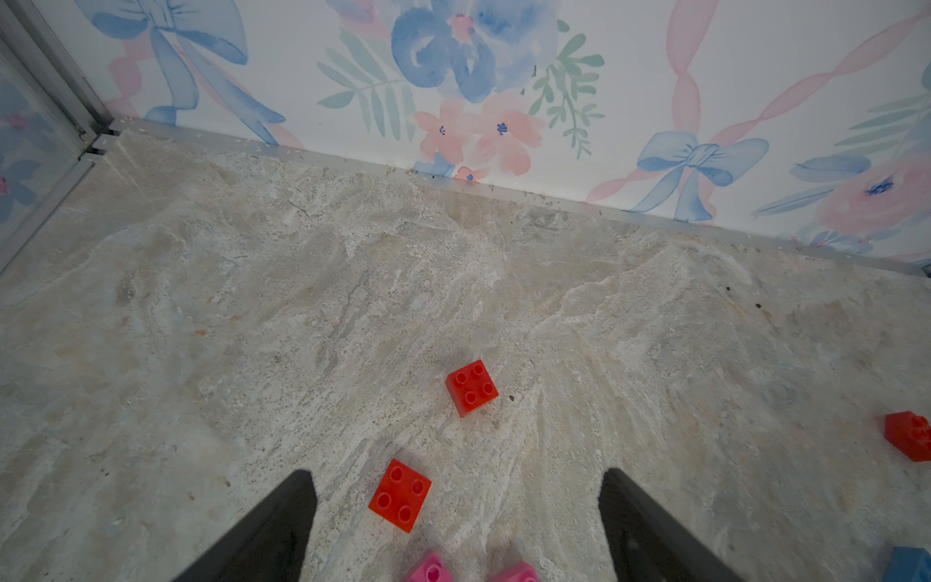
- How wide does the hand have to open to take the small square red plastic brick near (x=399, y=498), in cm?
- That'd be about 3.1cm.
- Compute the depth of the small square red plastic brick near (x=399, y=498) in camera coordinates. Measure in cm.
- 21.7cm, roughly.
